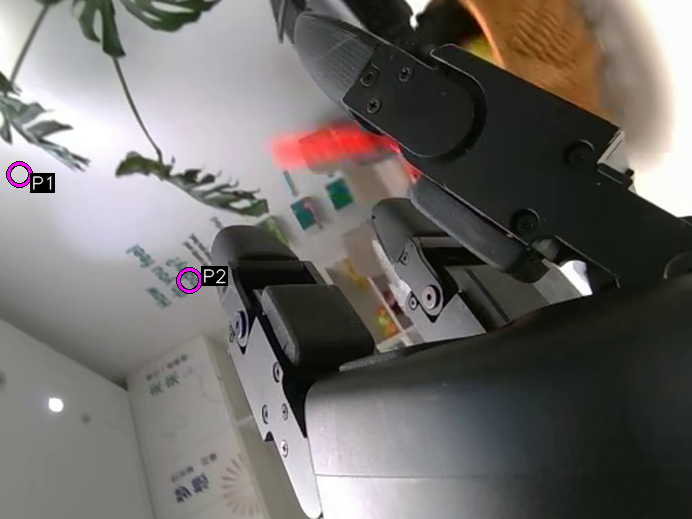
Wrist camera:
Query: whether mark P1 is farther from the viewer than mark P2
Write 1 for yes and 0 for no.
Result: 0
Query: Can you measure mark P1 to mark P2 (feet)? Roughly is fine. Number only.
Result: 4
